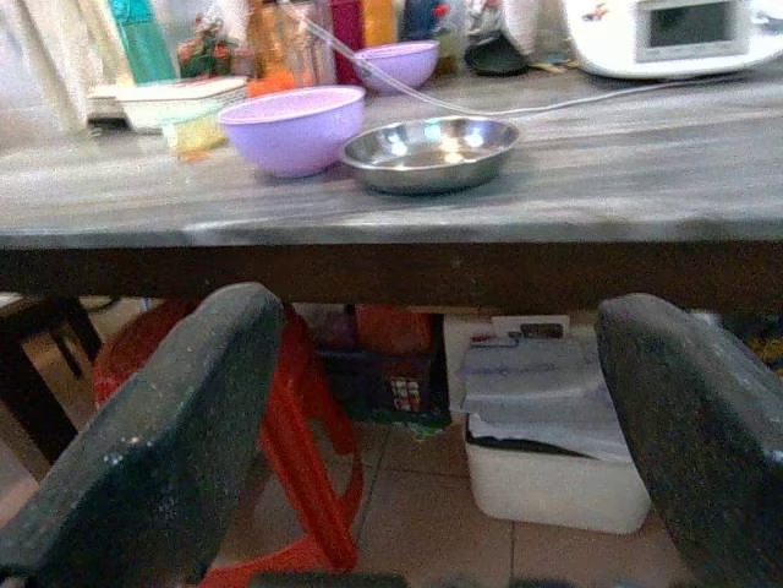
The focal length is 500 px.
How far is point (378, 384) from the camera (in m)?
1.113
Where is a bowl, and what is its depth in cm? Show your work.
Location: (291, 128)
Edge pixels: (230, 144), (363, 122)
Span in the image = sqrt((363 - 230)**2 + (144 - 122)**2) = 135 px
Physical span ~ 12.3 cm
Distance = focal length * physical span / span in the image = 500 * 12.3 / 135 = 45.6 cm
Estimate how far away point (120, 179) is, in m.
0.567
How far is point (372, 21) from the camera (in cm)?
85.3
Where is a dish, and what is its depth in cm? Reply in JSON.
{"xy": [428, 150], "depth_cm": 46.8}
